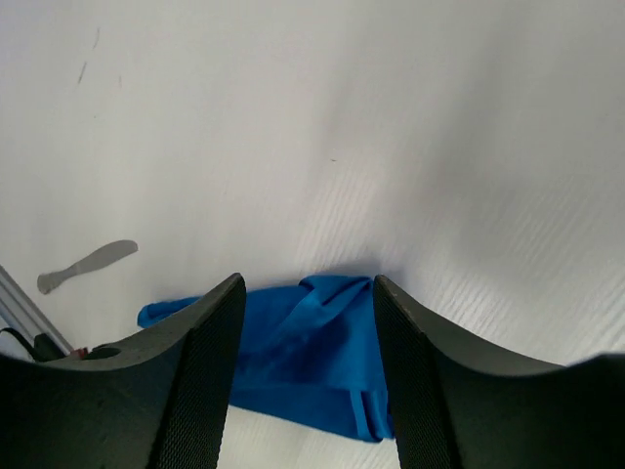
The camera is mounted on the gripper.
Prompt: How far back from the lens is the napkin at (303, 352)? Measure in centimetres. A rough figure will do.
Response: Measured from the camera, the napkin at (303, 352) is 25 centimetres away.

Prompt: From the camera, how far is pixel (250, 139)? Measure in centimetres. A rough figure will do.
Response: Pixel (250, 139) is at a depth of 28 centimetres.

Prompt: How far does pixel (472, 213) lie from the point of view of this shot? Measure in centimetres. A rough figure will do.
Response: The camera is separated from pixel (472, 213) by 21 centimetres.

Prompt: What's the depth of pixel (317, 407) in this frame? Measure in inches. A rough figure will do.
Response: Pixel (317, 407) lies at roughly 11 inches from the camera.

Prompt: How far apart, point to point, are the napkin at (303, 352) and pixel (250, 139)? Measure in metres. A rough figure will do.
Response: Straight-line distance, the napkin at (303, 352) to pixel (250, 139): 0.15 metres.

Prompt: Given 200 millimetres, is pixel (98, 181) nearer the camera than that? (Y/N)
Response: N

